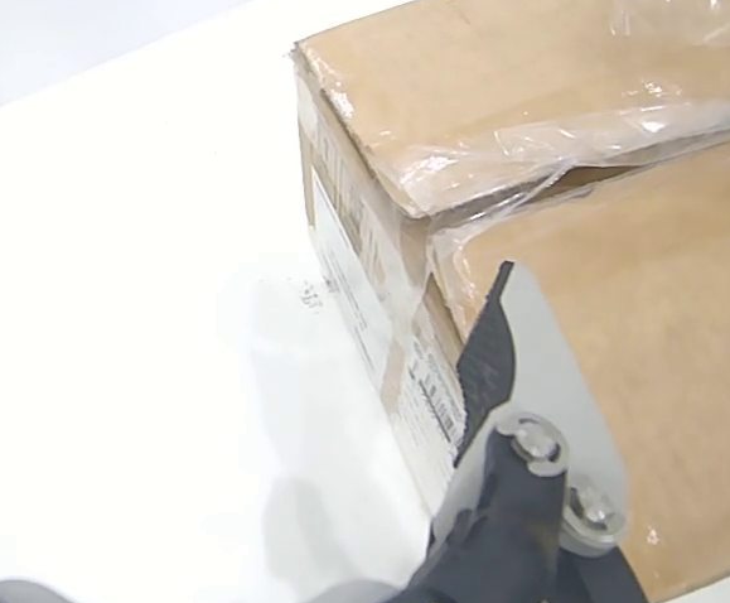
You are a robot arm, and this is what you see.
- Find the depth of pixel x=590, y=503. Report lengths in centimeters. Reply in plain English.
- From where the picture was taken, pixel x=590, y=503 is about 9.6 centimeters away.
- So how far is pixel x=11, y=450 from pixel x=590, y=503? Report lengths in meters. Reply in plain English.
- Measured in 3D, the distance from pixel x=11, y=450 to pixel x=590, y=503 is 0.357 meters.
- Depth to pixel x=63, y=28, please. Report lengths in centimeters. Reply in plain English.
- Measured from the camera, pixel x=63, y=28 is 140.0 centimeters away.
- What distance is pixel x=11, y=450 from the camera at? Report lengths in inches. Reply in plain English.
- Seen from the camera, pixel x=11, y=450 lies at a depth of 13.6 inches.
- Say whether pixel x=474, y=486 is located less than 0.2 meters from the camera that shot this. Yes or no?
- Yes
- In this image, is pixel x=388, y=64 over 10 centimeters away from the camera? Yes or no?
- Yes
